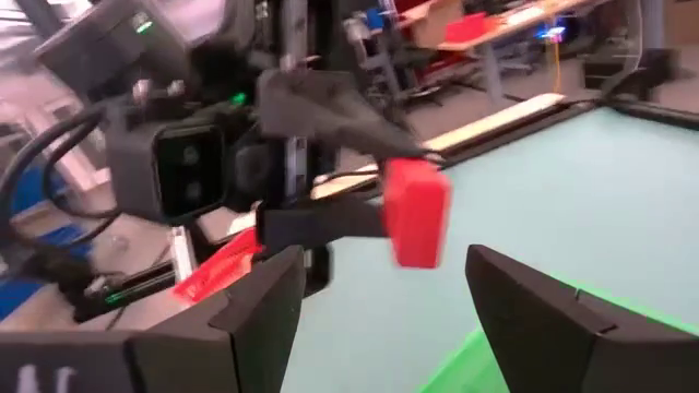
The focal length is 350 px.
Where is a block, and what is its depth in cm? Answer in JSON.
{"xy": [415, 213], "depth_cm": 10.6}
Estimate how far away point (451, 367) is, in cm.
23.4
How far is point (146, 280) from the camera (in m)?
0.661
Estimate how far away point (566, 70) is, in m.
3.024
